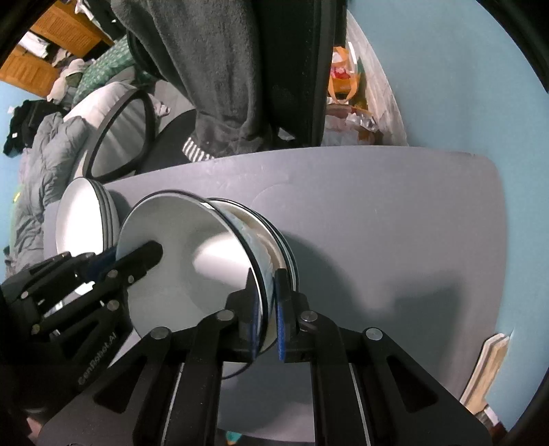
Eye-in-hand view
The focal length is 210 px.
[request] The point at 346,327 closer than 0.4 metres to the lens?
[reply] Yes
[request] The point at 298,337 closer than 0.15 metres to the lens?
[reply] Yes
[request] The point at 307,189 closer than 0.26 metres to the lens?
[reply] Yes
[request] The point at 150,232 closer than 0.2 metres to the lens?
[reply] Yes
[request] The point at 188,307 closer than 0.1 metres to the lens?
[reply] No
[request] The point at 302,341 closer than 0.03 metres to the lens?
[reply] No
